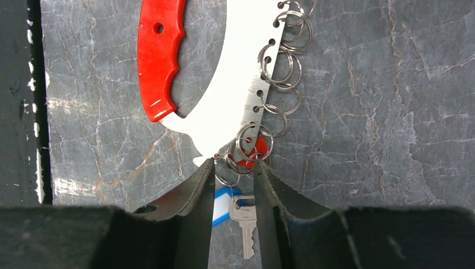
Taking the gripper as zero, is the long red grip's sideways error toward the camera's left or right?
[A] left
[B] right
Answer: A
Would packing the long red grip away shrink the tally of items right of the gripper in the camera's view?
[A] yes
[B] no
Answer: B
